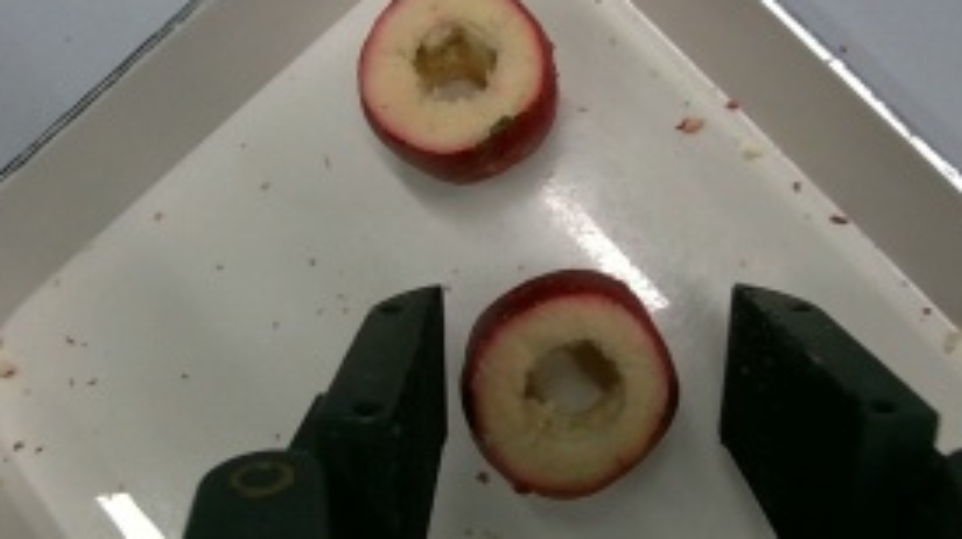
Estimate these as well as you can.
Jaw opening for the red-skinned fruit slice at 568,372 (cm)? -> My estimate is 2.8 centimetres.
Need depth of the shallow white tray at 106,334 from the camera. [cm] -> Estimated at 12.9 centimetres.
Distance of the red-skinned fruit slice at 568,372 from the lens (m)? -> Approximately 0.104 metres.
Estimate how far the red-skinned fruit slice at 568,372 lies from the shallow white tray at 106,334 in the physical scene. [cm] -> I'd say 8.1 centimetres.
